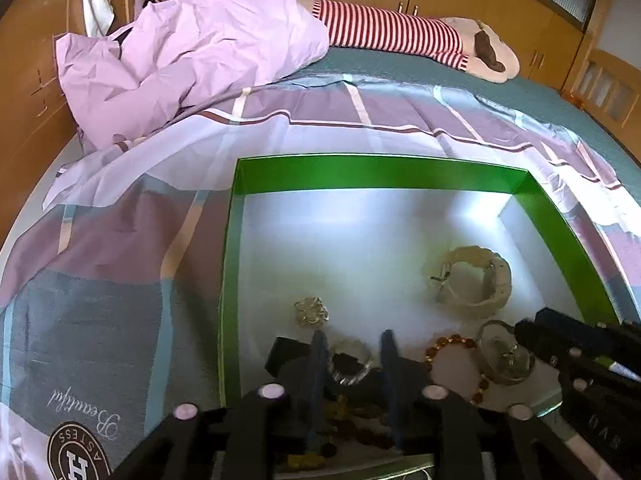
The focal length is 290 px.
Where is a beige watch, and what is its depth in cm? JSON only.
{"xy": [474, 276], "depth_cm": 24.1}
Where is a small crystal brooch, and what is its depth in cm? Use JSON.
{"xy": [311, 312], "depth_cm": 19.7}
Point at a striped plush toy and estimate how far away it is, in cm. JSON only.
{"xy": [398, 31], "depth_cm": 67.0}
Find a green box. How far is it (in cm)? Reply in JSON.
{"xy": [379, 168], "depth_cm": 21.7}
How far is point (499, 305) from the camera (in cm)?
20.0
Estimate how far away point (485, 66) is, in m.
0.692
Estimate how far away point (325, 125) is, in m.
0.361
